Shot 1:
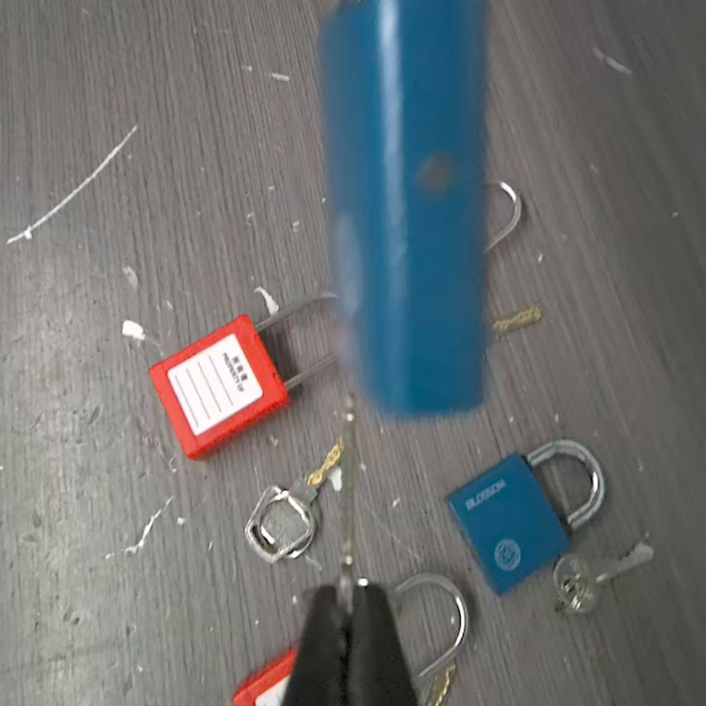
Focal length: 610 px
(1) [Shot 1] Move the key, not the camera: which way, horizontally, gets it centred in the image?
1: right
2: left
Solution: 2
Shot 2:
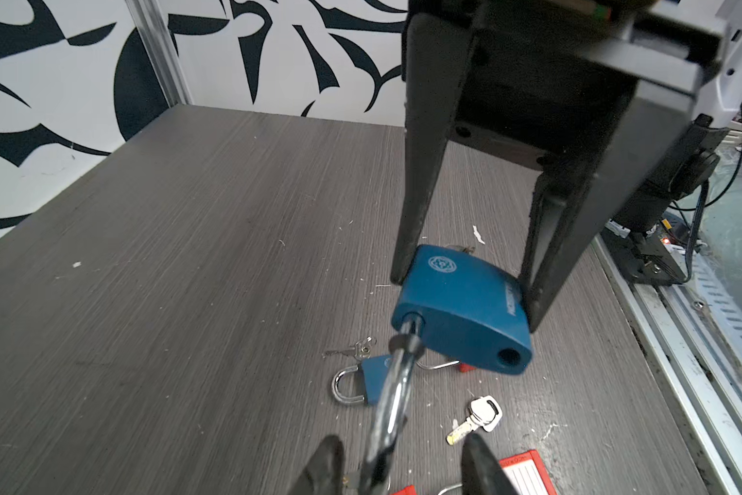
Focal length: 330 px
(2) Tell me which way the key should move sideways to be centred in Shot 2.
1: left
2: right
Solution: 1
